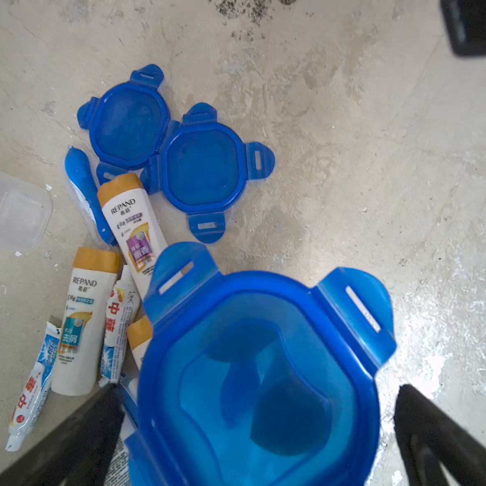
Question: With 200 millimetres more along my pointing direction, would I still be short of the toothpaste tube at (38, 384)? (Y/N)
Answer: N.

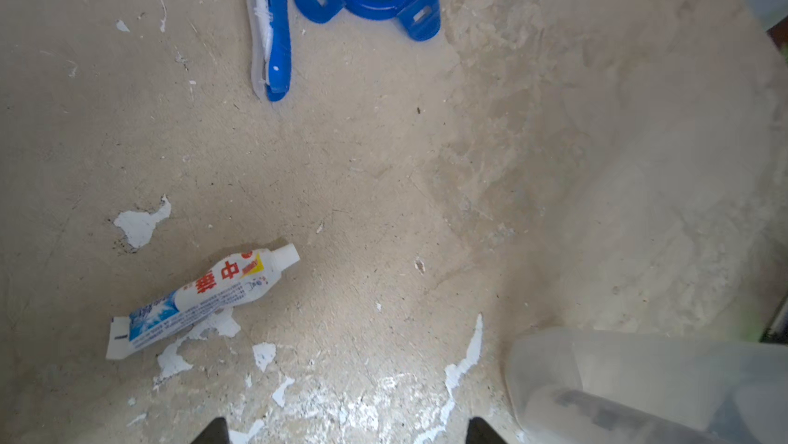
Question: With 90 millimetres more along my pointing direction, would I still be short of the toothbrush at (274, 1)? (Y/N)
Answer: Y.

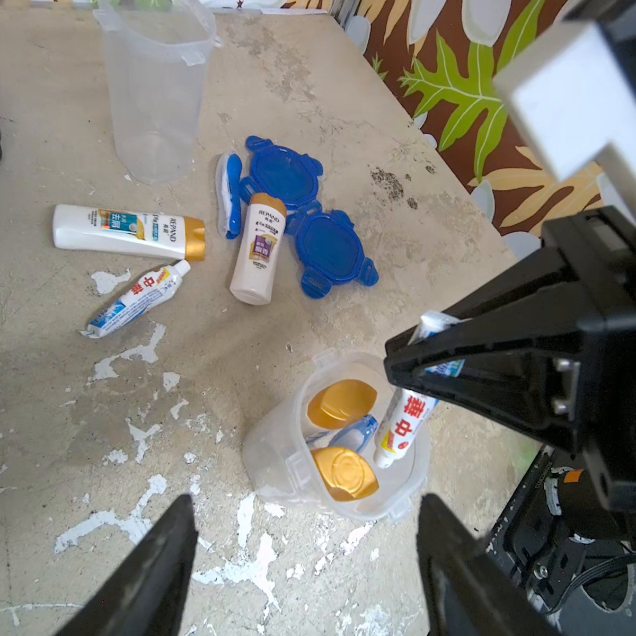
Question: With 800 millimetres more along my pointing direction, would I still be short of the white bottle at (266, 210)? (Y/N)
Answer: N.

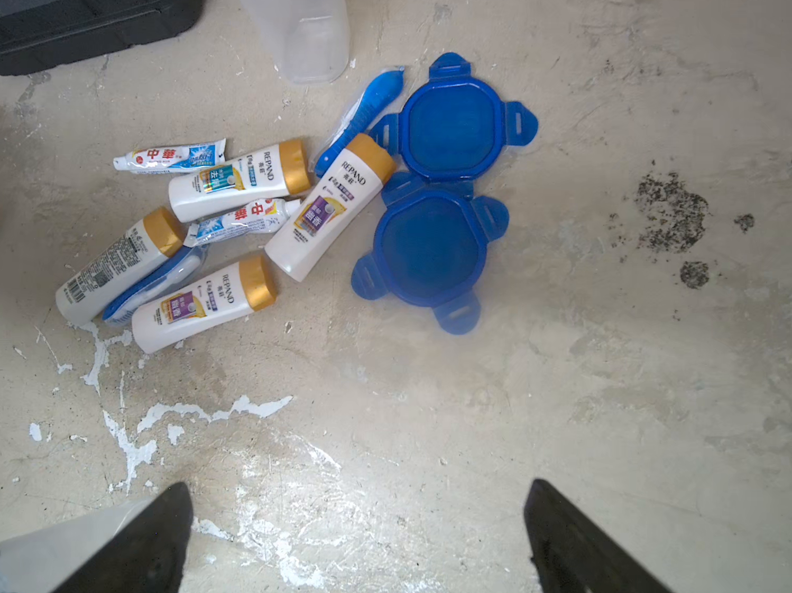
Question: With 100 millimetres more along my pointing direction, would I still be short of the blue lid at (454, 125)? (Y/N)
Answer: Y.

